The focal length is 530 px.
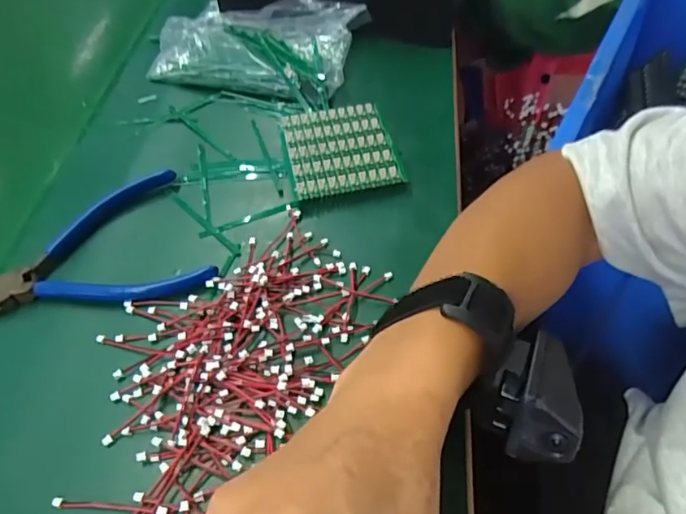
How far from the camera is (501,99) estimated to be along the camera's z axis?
3.740ft

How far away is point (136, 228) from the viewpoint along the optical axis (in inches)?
14.95

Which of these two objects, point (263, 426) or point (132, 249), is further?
point (132, 249)

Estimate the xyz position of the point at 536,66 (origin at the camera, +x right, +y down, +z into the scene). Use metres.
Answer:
(0.404, -0.396, 1.083)

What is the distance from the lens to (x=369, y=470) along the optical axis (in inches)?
6.89

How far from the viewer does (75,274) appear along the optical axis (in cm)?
35.7

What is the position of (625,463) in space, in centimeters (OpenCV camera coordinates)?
(21.1, 15.4, 38.1)

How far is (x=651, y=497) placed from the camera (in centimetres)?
34.0

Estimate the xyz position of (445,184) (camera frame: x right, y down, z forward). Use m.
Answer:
(0.076, -0.054, 0.390)

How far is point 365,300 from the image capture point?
331 mm

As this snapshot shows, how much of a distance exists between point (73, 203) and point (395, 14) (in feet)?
1.374

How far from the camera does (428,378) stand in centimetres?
20.8

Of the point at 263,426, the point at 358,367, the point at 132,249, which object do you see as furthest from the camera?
the point at 132,249

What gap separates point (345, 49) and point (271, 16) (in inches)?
3.80

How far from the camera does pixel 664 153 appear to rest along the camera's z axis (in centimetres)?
27.4

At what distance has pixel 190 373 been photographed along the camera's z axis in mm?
301

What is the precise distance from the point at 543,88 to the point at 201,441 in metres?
1.098

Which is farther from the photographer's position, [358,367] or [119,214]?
[119,214]

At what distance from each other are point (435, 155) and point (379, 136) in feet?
0.153

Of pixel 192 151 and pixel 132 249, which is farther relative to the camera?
pixel 192 151

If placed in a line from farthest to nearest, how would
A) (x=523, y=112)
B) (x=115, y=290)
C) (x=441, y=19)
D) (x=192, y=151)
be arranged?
(x=523, y=112) > (x=441, y=19) > (x=192, y=151) > (x=115, y=290)

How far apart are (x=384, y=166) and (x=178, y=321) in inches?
6.99

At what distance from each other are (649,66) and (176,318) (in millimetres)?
769
